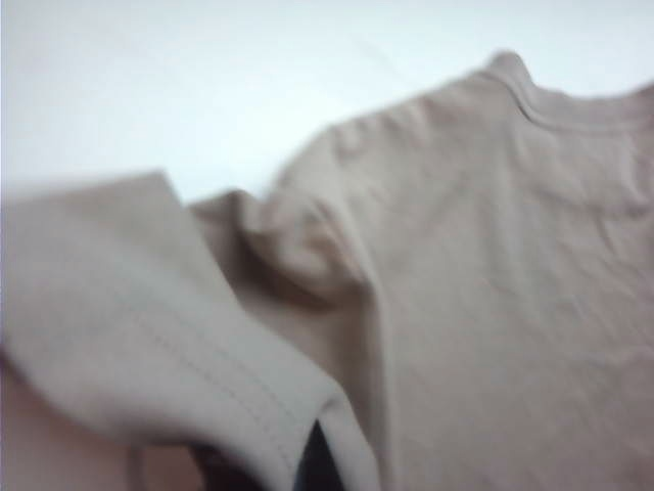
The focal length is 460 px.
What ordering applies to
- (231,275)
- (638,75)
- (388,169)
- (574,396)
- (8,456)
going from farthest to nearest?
(638,75) → (574,396) → (388,169) → (231,275) → (8,456)

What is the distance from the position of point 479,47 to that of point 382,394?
0.673ft

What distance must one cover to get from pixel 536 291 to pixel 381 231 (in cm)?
10.1

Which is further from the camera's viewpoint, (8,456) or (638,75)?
(638,75)

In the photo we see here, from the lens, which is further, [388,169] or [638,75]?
[638,75]

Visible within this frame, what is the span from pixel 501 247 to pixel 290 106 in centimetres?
13.2

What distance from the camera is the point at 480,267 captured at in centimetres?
24.2

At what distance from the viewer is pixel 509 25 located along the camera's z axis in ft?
0.946

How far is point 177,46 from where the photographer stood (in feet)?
0.651

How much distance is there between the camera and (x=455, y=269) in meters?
0.235

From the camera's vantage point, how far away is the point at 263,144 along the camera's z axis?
0.206 meters

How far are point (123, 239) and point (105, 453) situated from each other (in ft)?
0.221

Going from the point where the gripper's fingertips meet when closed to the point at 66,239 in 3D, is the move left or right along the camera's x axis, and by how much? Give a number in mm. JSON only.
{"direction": "left", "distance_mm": 74}

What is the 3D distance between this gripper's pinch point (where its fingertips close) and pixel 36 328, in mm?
86

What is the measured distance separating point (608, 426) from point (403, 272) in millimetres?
155

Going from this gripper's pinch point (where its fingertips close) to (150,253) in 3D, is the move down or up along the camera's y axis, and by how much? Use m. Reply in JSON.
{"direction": "up", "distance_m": 0.036}

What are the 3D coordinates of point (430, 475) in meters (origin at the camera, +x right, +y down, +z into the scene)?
(0.043, 0.102, 0.209)

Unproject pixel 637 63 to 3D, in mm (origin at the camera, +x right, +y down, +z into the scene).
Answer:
(220, -133, 338)

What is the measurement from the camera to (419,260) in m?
0.226

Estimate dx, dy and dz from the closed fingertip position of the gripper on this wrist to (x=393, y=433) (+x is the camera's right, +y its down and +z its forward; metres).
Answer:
(0.035, 0.044, 0.110)

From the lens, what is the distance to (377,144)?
0.228 m

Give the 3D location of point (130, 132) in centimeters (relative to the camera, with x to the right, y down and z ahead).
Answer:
(-8.1, -4.5, 18.4)

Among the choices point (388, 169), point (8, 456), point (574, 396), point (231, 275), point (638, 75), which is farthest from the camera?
point (638, 75)

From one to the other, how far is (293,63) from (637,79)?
265 mm

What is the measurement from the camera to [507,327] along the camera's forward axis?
0.796ft

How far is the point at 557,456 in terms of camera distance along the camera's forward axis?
0.242 m
